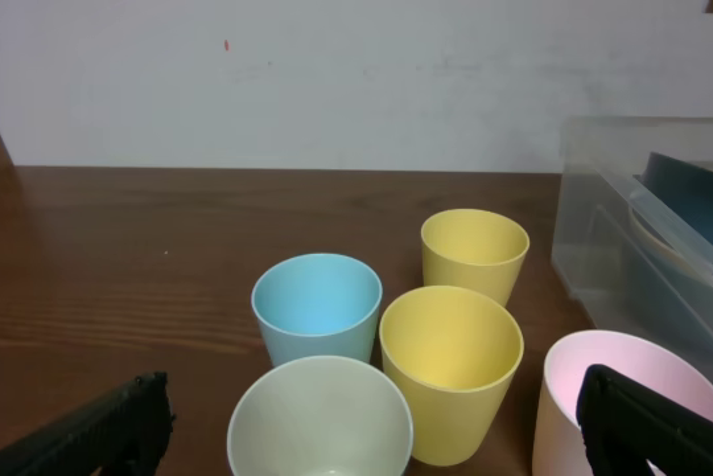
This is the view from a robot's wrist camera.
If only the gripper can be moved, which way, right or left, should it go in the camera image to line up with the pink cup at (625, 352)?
right

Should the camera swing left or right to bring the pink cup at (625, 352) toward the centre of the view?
right

